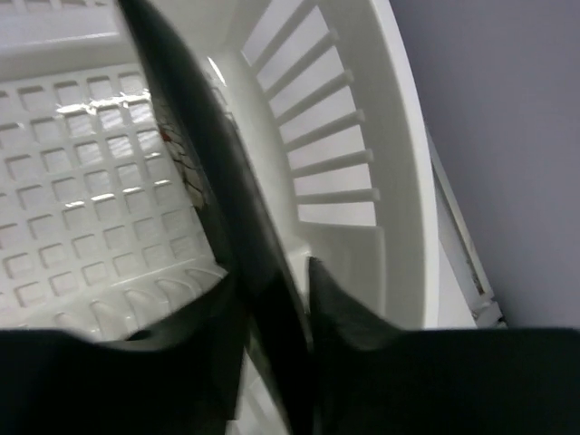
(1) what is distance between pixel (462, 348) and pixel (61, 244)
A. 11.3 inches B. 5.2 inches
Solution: A
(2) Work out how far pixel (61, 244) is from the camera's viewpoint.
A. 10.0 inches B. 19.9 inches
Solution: A
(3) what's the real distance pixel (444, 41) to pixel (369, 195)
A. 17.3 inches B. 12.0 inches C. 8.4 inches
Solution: C
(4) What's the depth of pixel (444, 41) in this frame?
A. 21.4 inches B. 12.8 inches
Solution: B
